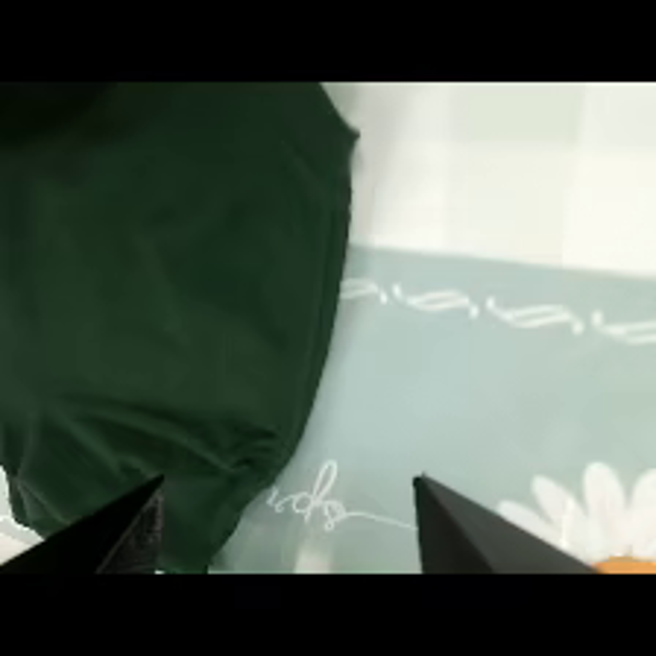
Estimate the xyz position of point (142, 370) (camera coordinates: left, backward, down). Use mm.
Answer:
(73, -345, 2)

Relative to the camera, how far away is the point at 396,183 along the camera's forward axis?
0.777 feet

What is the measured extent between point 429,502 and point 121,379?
218 mm

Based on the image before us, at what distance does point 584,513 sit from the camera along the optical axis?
0.261m

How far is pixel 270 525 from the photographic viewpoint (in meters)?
0.357

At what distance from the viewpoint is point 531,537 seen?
14.9 centimetres

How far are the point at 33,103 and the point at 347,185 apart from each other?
5.82 inches

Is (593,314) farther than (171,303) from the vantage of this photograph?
No

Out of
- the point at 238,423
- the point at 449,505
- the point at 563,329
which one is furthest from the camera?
the point at 238,423

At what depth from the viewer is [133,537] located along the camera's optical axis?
164 millimetres

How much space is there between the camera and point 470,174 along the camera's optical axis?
0.733 ft

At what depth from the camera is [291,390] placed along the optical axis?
301 mm

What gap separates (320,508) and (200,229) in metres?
0.146

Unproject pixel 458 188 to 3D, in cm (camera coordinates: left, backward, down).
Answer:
(-5.9, -22.8, -6.0)

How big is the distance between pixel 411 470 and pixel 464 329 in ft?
0.241

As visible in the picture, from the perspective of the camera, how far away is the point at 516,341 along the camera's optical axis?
0.242 metres

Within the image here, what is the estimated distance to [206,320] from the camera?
308mm

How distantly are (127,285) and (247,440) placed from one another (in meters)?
0.095

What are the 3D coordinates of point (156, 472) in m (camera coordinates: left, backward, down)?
(0.069, -0.362, 0.058)

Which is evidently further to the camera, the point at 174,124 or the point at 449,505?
the point at 174,124

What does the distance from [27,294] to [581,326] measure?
274 millimetres

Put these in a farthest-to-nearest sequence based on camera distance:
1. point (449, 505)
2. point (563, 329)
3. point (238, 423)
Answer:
1. point (238, 423)
2. point (563, 329)
3. point (449, 505)

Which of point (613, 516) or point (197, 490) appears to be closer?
point (613, 516)
